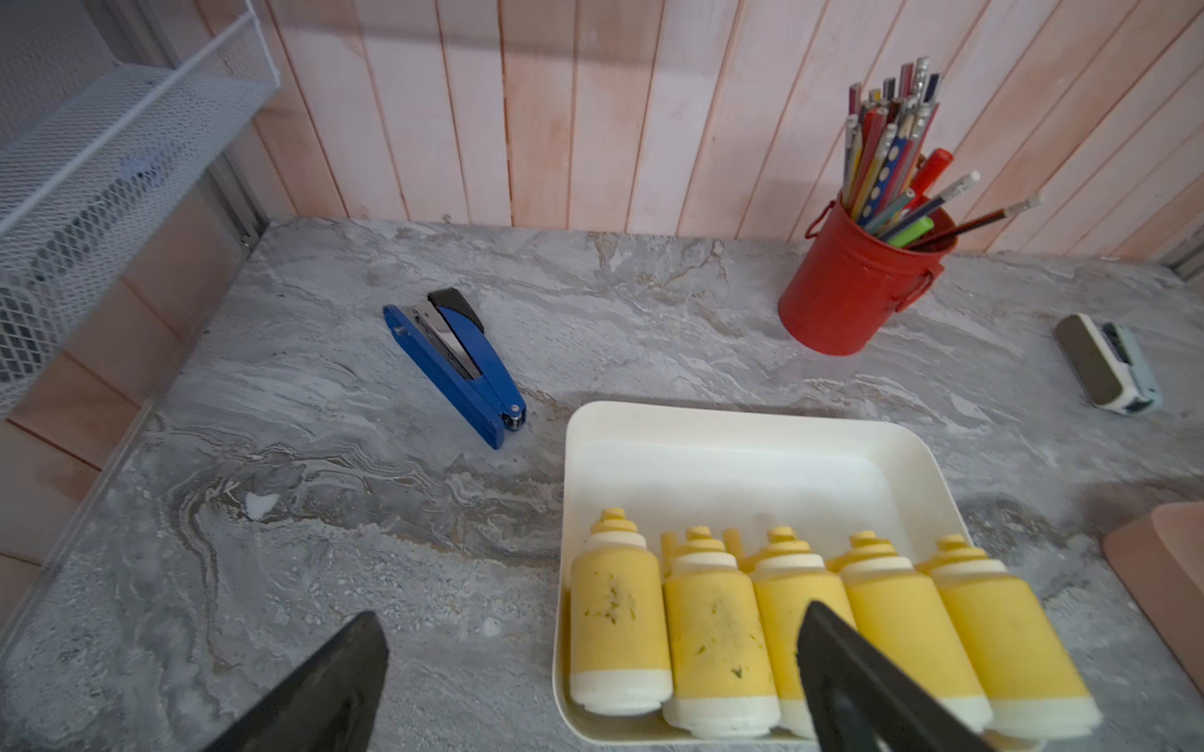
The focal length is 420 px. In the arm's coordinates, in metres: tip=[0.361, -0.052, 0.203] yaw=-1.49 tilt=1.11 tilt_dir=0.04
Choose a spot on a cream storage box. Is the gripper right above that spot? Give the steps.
Cream storage box: at (735, 430)
Spot straight below the gripper: (570, 670)
Error right in the image ≈ 0.123 m
Error up in the image ≈ 0.150 m
Image right, in the arm's axes = (cos(yaw), sin(yaw)) = (cos(-1.49), sin(-1.49)) = (0.081, -0.997)
Image up, in the arm's axes = (-sin(yaw), cos(yaw)) = (0.997, 0.081)
Move = error right * image right + error up * image up = 0.123 * (0.081, -0.997) + 0.150 * (0.997, 0.081) = (0.160, -0.110) m
New position = tip + move = (0.361, -0.052) + (0.160, -0.110) = (0.521, -0.162) m
Length of the move = sqrt(0.160^2 + (-0.110)^2) = 0.194 m
Lined up (within 0.02 m)? 0.194 >= 0.02, so no
